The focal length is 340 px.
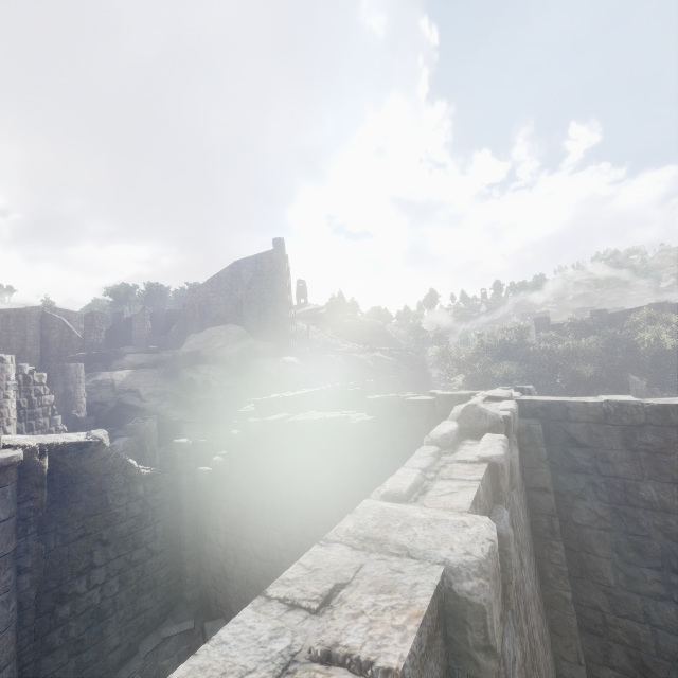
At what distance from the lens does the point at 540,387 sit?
27.0 m

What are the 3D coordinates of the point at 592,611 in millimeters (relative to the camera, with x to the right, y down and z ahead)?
(3994, 4294, 5336)

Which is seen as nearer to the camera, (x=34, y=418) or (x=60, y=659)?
(x=60, y=659)

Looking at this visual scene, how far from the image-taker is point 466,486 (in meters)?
2.19

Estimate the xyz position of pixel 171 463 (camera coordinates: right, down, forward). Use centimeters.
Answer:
(-529, 392, 1068)

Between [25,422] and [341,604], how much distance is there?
60.0 ft

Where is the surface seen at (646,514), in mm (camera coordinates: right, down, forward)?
(4557, 2596, 5020)

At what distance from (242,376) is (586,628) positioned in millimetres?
26159

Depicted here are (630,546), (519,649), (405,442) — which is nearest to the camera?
(519,649)

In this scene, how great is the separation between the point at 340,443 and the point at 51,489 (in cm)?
681

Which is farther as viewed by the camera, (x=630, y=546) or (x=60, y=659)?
(x=60, y=659)

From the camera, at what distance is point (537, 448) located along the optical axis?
17.8ft

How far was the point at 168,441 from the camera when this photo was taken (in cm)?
2520

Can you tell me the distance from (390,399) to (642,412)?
13.1 ft

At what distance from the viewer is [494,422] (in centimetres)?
345

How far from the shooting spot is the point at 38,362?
33.6 metres

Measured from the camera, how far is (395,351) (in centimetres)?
4250

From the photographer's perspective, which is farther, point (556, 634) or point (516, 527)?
point (556, 634)

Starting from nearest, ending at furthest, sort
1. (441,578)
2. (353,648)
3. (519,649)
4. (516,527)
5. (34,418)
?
(353,648)
(441,578)
(519,649)
(516,527)
(34,418)

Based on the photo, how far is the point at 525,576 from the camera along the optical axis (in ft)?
12.9

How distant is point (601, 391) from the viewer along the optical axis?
24.0 meters

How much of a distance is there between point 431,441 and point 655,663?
557 cm

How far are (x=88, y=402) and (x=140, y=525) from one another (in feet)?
67.0
